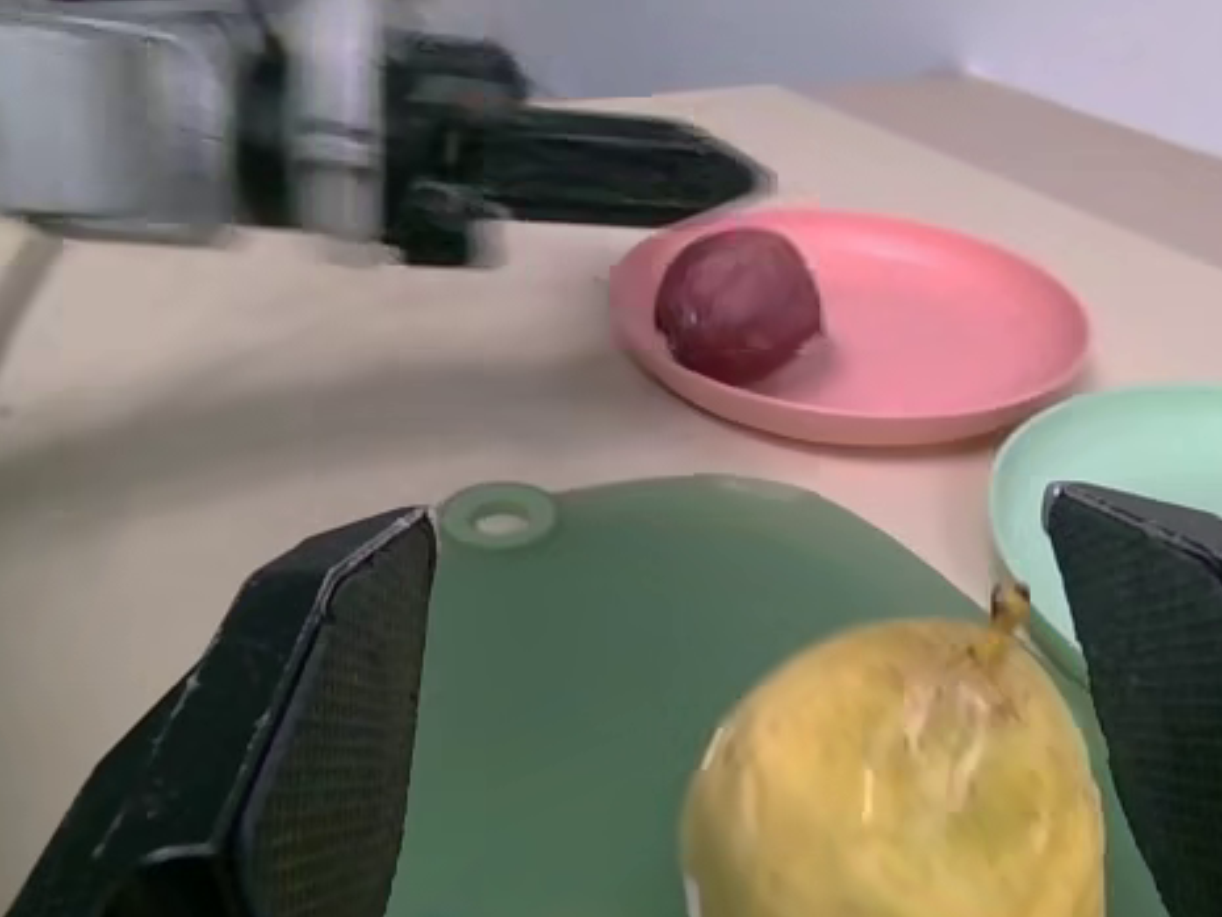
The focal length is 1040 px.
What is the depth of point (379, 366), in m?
0.405
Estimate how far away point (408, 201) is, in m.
0.285
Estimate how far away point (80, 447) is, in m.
0.350
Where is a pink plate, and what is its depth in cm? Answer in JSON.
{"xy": [942, 348], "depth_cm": 42.6}
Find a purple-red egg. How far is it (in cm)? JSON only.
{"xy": [737, 300], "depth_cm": 38.4}
